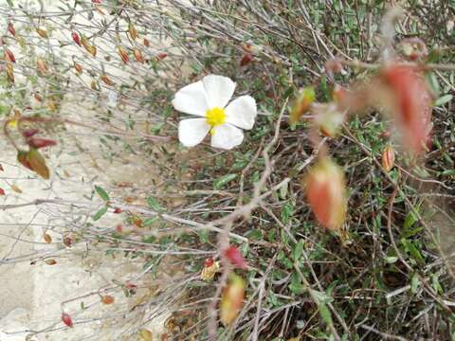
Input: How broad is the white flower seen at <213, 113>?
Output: About 25 mm
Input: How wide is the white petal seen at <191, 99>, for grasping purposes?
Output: About 11 mm
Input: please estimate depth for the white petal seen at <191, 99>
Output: About 244 mm
